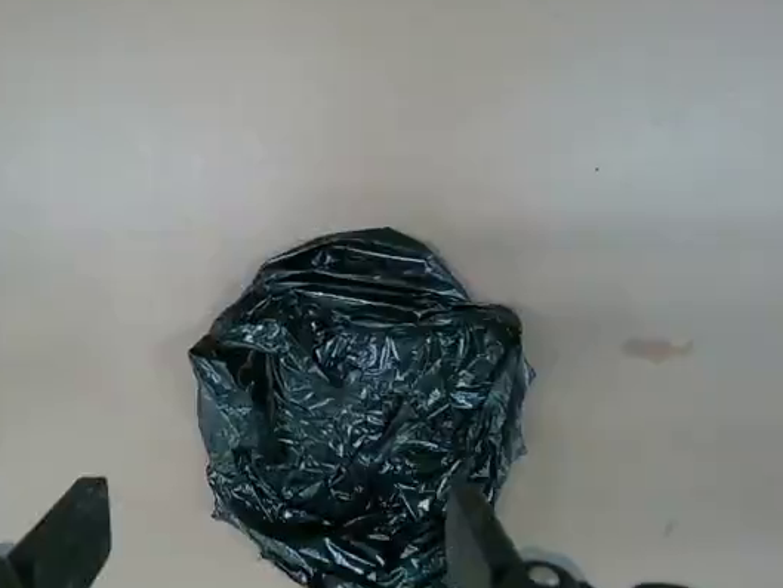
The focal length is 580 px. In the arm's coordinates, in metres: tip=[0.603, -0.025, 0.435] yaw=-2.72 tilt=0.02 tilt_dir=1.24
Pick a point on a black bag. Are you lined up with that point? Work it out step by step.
Black bag: at (357, 382)
Where the gripper would land: (315, 297)
Error right in the image ≈ 0.042 m
Error up in the image ≈ -0.092 m
Image right, in the arm's axes = (cos(yaw), sin(yaw)) = (cos(-2.72), sin(-2.72)) = (-0.912, -0.409)
Image up, in the arm's axes = (-sin(yaw), cos(yaw)) = (0.409, -0.912)
Move = error right * image right + error up * image up = 0.042 * (-0.912, -0.409) + (-0.092) * (0.409, -0.912) = (-0.076, 0.067) m
Goal = tip + move = (0.603, -0.025) + (-0.076, 0.067) = (0.527, 0.042) m
Length of the move = sqrt((-0.076)^2 + 0.067^2) = 0.101 m
Lined up (within 0.02 m)? 0.101 >= 0.02, so no
